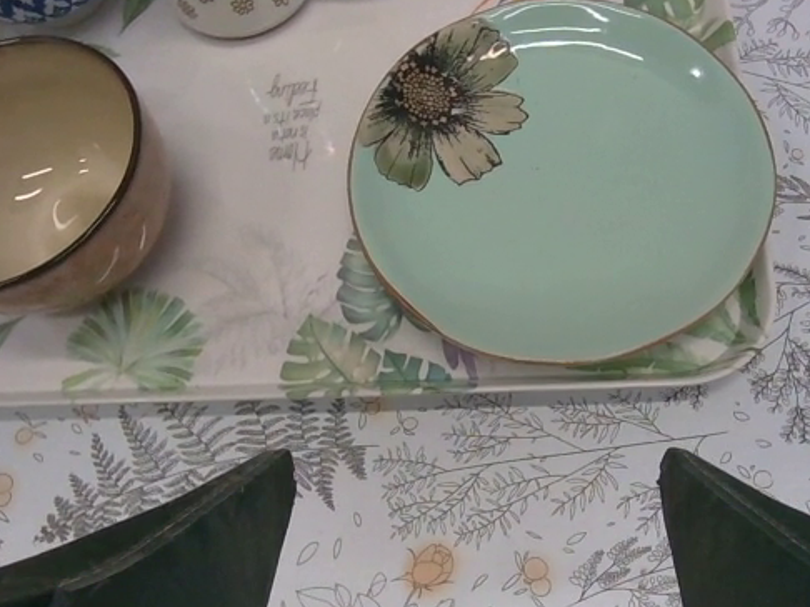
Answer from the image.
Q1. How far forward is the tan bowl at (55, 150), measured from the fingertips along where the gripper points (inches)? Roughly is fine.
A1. 8 inches.

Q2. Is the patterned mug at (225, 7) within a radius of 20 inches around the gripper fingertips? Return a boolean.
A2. True

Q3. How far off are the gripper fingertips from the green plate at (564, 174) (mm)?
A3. 213 millimeters.

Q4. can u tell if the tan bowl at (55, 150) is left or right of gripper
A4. Left.

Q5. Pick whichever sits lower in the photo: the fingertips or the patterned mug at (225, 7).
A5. The fingertips.

